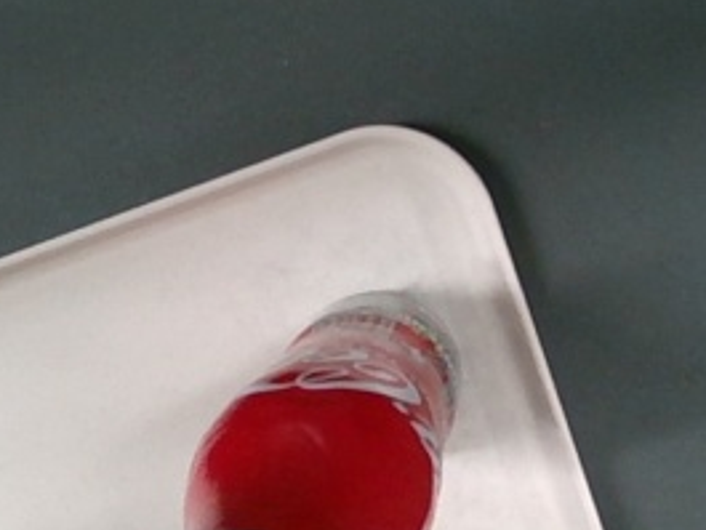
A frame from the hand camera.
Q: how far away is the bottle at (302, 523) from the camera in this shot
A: 17.2 cm
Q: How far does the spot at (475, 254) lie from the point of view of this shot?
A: 30.1 cm
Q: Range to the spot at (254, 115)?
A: 30.5 cm
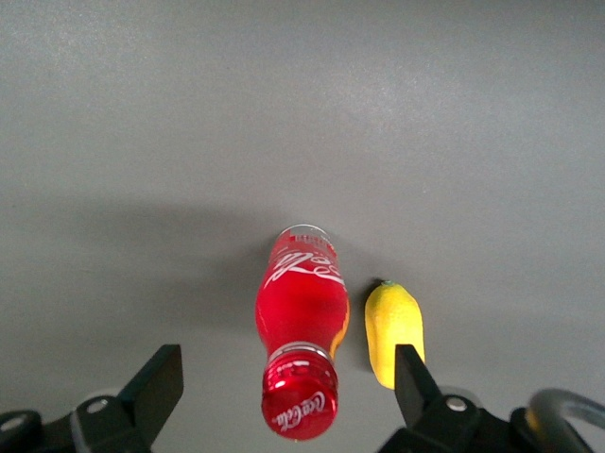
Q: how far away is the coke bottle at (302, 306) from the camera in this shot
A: 16.0 cm
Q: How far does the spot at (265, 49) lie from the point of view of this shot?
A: 26.2 cm
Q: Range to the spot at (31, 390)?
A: 32.0 cm
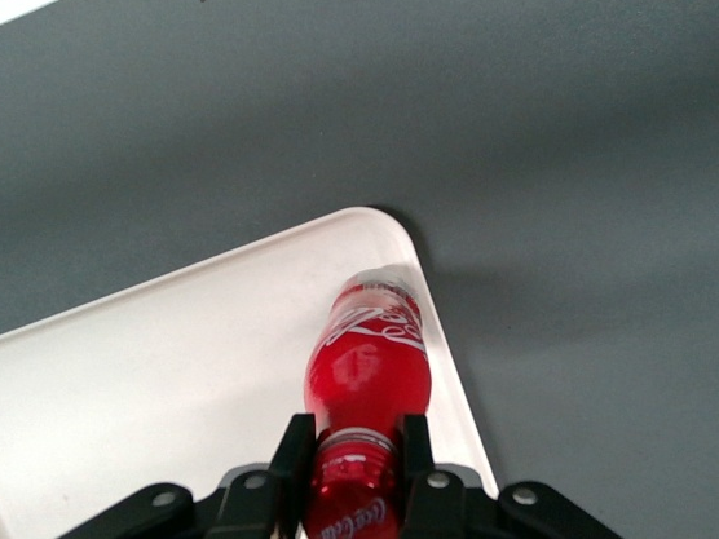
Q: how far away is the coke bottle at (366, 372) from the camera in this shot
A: 16.4 cm
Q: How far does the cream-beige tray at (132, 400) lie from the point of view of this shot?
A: 34.2 cm
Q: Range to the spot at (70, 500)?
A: 36.0 cm
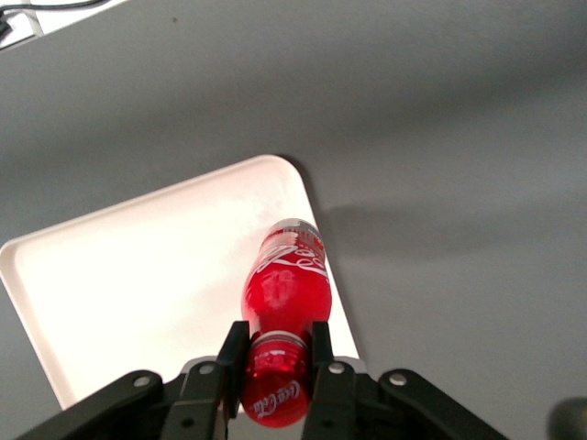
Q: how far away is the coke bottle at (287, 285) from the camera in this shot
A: 16.7 cm
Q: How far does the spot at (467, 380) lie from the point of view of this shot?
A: 36.9 cm
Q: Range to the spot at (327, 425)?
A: 7.6 cm
